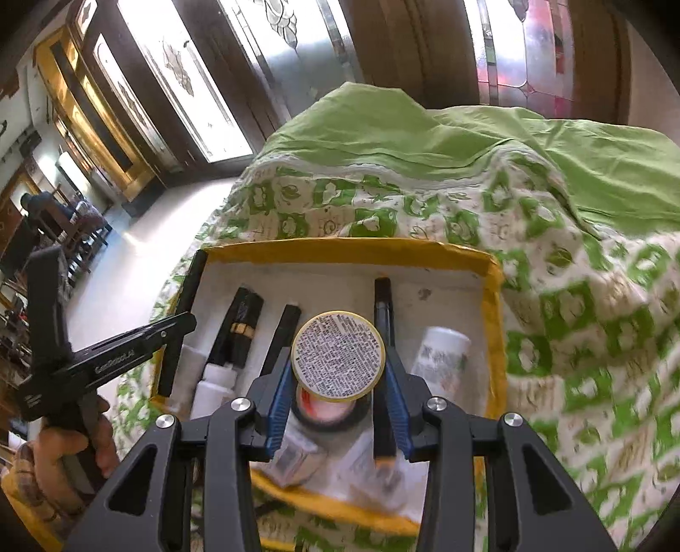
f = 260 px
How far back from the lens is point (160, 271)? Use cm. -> 129.6 centimeters
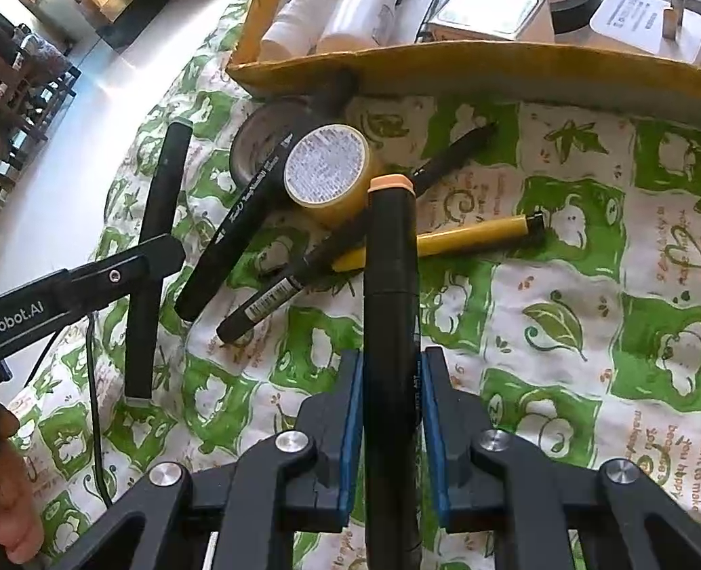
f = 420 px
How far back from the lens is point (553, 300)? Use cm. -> 13.3 centimeters
